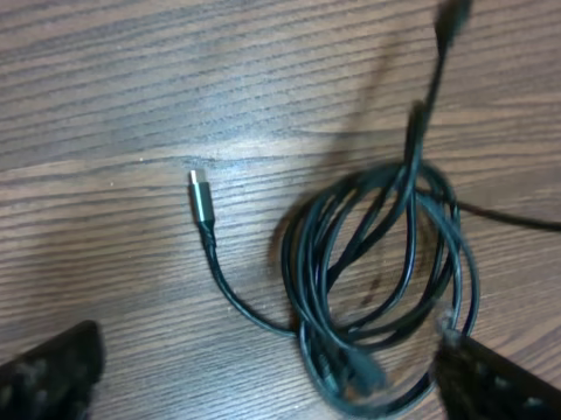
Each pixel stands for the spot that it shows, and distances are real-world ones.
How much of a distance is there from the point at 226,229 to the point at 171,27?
0.371ft

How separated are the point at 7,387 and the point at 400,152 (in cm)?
22.7

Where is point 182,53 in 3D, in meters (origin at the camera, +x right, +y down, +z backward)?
(-0.053, -0.085, -0.204)

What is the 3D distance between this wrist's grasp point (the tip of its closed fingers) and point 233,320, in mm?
123

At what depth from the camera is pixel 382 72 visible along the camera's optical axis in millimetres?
238

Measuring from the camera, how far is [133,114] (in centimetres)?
19.7

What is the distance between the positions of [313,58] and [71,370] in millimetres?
201

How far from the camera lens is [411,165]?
0.239m

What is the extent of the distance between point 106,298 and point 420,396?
20.0 cm

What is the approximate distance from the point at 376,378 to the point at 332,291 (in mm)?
65

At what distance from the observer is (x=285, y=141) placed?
221mm

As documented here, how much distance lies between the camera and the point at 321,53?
227mm

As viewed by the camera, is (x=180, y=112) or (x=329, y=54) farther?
(x=329, y=54)

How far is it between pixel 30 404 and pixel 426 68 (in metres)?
0.261

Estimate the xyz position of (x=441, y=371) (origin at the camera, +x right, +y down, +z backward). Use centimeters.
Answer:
(4.0, 4.0, -9.4)

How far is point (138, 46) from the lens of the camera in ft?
0.649

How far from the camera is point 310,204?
223 mm

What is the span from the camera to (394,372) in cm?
24.3

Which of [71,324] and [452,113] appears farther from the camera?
[452,113]

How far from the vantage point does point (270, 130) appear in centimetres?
21.8

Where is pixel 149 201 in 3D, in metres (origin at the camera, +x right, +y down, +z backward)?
(-0.070, -0.005, -0.200)

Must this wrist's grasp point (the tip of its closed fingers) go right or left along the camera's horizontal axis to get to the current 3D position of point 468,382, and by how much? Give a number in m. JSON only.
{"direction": "right", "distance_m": 0.042}

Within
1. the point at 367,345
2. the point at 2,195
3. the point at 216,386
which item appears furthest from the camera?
the point at 367,345

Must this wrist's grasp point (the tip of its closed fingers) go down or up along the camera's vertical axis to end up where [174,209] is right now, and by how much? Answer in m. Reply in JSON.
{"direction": "up", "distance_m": 0.034}

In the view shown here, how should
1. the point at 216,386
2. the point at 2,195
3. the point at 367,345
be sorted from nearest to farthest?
the point at 2,195, the point at 216,386, the point at 367,345

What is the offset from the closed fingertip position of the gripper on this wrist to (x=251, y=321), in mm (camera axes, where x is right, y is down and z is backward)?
(-14, 29, -119)

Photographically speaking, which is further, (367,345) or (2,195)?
(367,345)
